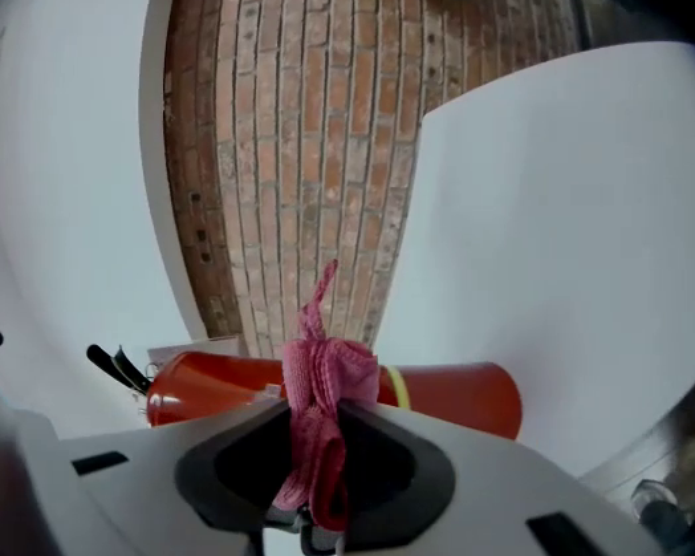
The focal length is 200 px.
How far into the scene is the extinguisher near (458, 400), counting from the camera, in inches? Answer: 6.4 in
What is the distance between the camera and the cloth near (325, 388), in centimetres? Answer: 9.1 cm
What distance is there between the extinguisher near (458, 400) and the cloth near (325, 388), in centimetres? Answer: 15.1 cm
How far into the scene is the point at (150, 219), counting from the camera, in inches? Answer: 14.3 in
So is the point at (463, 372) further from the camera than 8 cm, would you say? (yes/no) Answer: yes
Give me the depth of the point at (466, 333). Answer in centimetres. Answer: 28.9 cm
